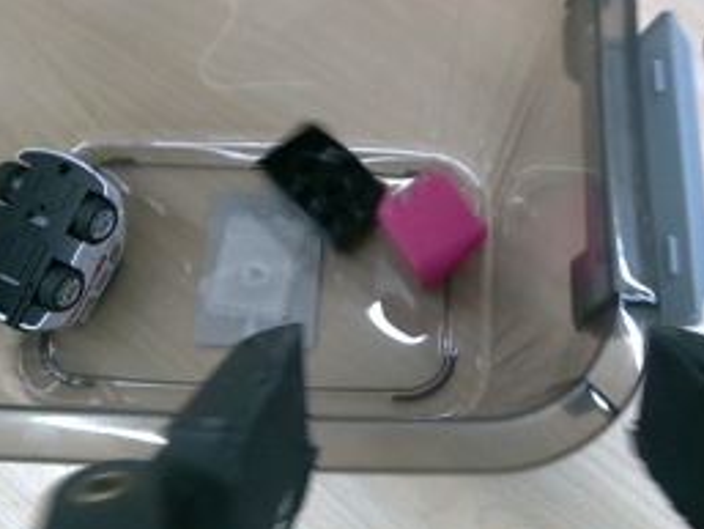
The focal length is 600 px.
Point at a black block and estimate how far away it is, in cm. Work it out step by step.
Location: (324, 185)
Edges: (285, 140), (370, 225)
Size in pixels = √((370 − 285)² + (225 − 140)²) = 120 px
Physical size ≈ 5.0 cm
Distance from the camera = focal length × physical size ÷ size in pixels = 600 × 5.0 ÷ 120 = 25.0 cm
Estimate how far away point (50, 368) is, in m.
0.245
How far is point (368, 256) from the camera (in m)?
0.260
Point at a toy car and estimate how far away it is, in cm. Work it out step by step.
Location: (36, 259)
Edges: (3, 318), (81, 161)
Size in pixels = √((81 − 3)² + (318 − 161)²) = 175 px
Physical size ≈ 6.4 cm
Distance from the camera = focal length × physical size ÷ size in pixels = 600 × 6.4 ÷ 175 = 21.9 cm
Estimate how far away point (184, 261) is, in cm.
25.8
